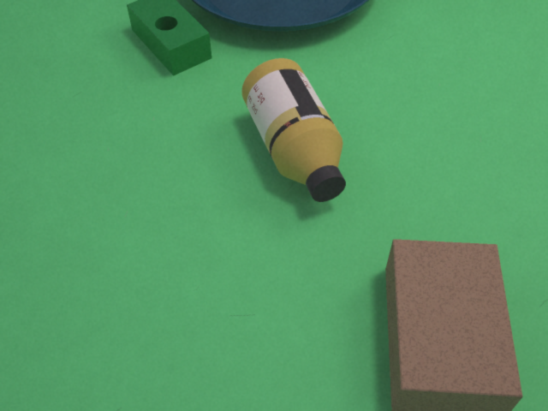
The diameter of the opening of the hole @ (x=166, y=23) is 0.9 inches.
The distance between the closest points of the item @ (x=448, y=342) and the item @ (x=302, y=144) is 2.7 inches.
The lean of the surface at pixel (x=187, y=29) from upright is 90°.
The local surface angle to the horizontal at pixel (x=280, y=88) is 12°.
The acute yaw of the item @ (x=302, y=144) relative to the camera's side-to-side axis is 70°.
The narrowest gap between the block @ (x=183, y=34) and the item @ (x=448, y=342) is 11.6 inches.
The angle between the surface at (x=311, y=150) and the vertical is 54°.
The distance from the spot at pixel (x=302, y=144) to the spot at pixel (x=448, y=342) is 7.5 inches.
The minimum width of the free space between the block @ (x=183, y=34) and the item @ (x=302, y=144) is 3.4 inches.
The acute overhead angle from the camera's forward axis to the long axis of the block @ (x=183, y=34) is 35°.
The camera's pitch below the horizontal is 53°.
